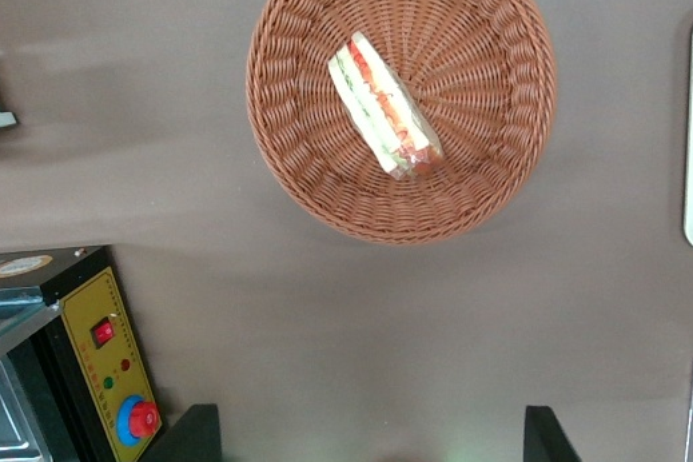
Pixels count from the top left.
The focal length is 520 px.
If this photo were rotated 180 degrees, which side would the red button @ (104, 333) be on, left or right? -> Right.
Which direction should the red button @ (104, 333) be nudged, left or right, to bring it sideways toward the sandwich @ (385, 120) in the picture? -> Right.
